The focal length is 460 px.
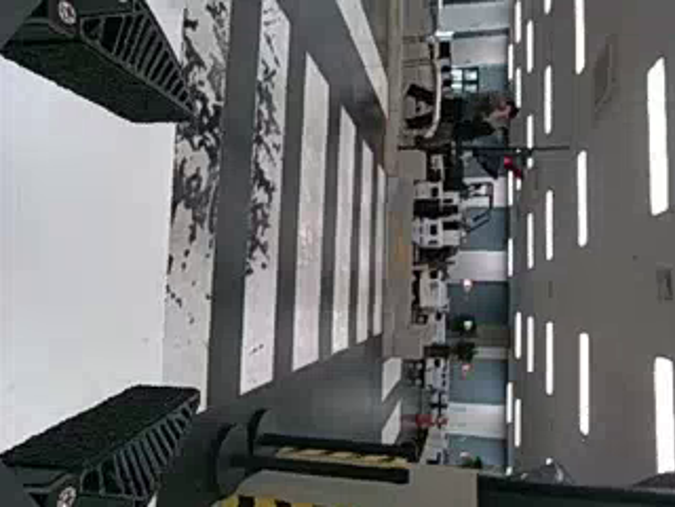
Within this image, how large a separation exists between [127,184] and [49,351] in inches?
7.60

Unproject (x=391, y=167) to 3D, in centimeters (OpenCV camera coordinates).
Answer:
(78.3, -122.8, 654.1)

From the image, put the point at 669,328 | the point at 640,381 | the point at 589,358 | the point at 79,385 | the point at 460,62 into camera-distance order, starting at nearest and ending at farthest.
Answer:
the point at 79,385 < the point at 669,328 < the point at 640,381 < the point at 589,358 < the point at 460,62

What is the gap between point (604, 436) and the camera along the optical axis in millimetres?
4850

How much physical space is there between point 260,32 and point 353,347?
321.8 centimetres

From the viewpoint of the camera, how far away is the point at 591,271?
5.550 meters

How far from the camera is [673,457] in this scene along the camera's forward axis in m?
3.233

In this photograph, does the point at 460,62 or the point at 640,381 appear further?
the point at 460,62

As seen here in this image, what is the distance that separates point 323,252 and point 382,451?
5.635ft

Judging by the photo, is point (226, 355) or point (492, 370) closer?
point (226, 355)

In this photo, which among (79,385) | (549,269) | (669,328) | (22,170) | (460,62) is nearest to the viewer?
(22,170)

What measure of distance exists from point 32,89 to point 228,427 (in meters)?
2.137

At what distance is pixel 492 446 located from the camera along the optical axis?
13.444m

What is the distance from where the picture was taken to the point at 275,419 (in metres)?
2.819

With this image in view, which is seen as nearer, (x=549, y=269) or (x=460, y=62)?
(x=549, y=269)

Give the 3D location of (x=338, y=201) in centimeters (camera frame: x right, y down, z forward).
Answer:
(1.8, -46.4, 412.5)

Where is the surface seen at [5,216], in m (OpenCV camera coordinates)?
(-0.274, -0.031, 0.395)

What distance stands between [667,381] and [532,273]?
6622 mm

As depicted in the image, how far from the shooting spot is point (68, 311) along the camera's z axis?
0.454m

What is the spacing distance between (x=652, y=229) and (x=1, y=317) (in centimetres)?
444.5

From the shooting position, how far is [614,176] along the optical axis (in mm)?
4707

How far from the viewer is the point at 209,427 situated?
6.991ft

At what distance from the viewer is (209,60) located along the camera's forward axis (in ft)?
6.830
